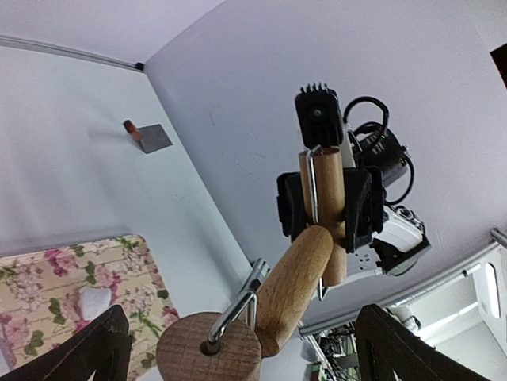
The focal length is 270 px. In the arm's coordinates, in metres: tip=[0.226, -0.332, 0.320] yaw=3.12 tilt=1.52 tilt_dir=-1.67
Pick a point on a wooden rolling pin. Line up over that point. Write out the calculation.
Wooden rolling pin: pixel (328, 167)
Spot straight below the gripper: (247, 322)
Error right in the picture ≈ 0.018 m
Error up in the picture ≈ 0.100 m
Picture right, in the arm's axes = (cos(yaw), sin(yaw)) = (cos(3.12), sin(3.12)) = (-1.000, 0.022)
Picture up, in the arm's axes = (-sin(yaw), cos(yaw)) = (-0.022, -1.000)
Move = error right × picture right + error up × picture up = 0.018 × (-1.000, 0.022) + 0.100 × (-0.022, -1.000) = (-0.020, -0.100) m
New position = tip + move = (0.226, -0.332) + (-0.020, -0.100) = (0.206, -0.432) m
Distance to move = √((-0.020)² + (-0.100)²) = 0.102 m
Already lined up (within 0.02 m)? 0.102 ≥ 0.02, so no
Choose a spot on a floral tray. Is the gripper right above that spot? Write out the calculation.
Floral tray: pixel (41, 282)
Spot straight below the gripper: (247, 322)
Error right in the picture ≈ -0.026 m
Error up in the picture ≈ 0.109 m
Picture right, in the arm's axes = (cos(yaw), sin(yaw)) = (cos(3.12), sin(3.12)) = (-1.000, 0.022)
Picture up, in the arm's axes = (-sin(yaw), cos(yaw)) = (-0.022, -1.000)
Move = error right × picture right + error up × picture up = -0.026 × (-1.000, 0.022) + 0.109 × (-0.022, -1.000) = (0.024, -0.110) m
New position = tip + move = (0.226, -0.332) + (0.024, -0.110) = (0.250, -0.442) m
Distance to move = √(0.024² + (-0.110)²) = 0.113 m
Lined up (within 0.02 m)? 0.113 ≥ 0.02, so no
